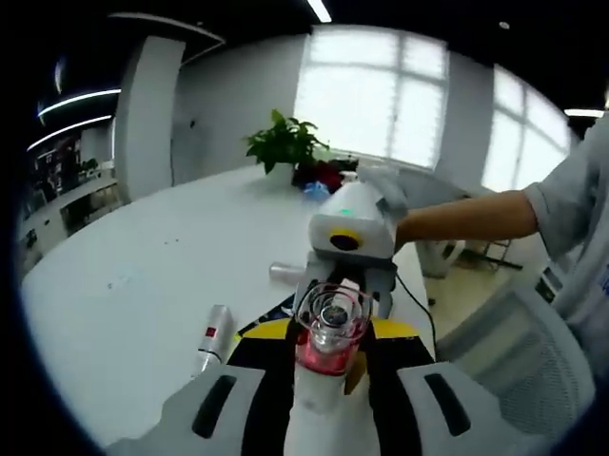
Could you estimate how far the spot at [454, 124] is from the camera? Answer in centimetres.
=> Looks like 161.1cm.
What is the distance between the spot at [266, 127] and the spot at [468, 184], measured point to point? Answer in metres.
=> roughly 2.430m
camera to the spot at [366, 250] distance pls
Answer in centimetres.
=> Roughly 16.0cm from the viewpoint.
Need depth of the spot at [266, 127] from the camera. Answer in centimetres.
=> It's 205.8cm away.
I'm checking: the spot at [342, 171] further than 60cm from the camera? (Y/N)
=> Y
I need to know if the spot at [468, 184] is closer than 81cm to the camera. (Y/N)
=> N
